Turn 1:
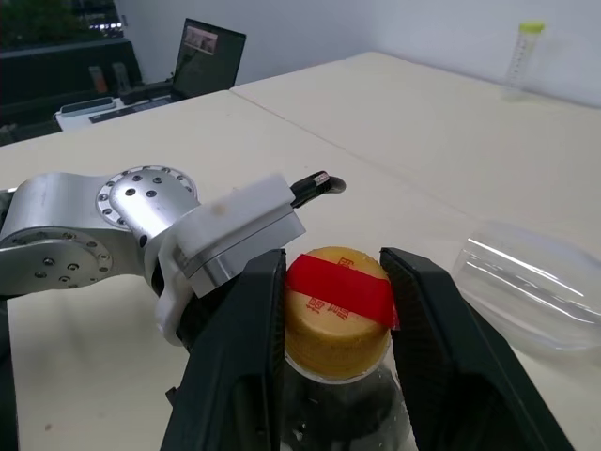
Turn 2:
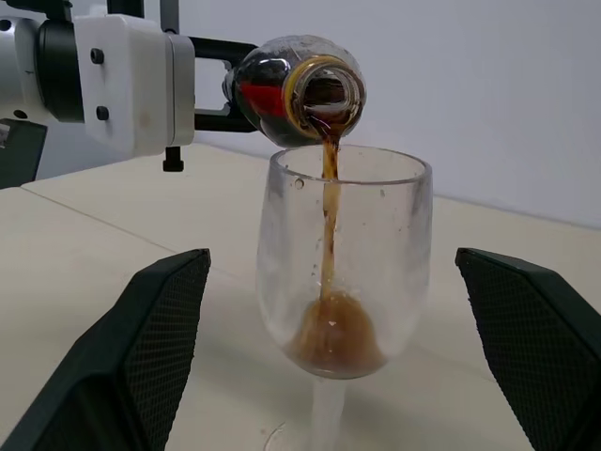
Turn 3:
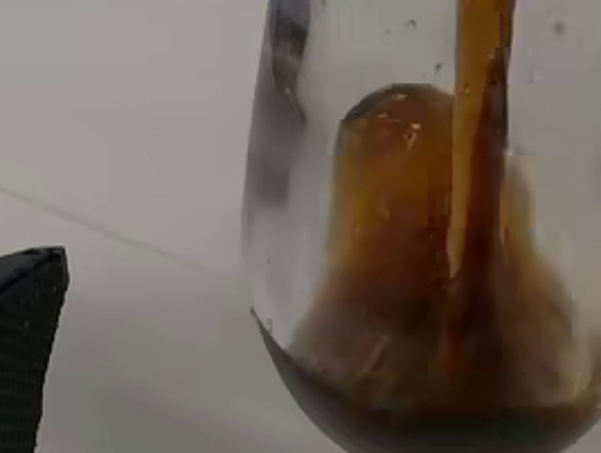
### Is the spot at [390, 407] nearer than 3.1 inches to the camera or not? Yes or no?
no

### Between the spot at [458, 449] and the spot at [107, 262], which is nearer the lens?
the spot at [458, 449]

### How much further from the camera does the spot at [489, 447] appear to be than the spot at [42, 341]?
about 1.8 inches

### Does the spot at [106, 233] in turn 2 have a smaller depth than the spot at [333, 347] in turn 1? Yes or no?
no

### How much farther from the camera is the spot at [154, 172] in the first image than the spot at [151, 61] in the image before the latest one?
2.7 inches

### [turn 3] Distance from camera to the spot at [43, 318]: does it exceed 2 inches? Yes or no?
yes

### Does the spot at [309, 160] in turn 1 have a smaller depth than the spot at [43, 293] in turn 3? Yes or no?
no

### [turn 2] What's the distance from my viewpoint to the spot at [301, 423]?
about 8.9 inches

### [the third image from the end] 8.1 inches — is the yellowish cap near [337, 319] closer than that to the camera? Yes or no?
yes

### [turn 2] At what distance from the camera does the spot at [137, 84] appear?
about 5.5 inches

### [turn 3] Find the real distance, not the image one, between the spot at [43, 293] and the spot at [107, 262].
about 10.8 inches

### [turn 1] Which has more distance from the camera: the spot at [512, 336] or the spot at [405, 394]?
the spot at [512, 336]

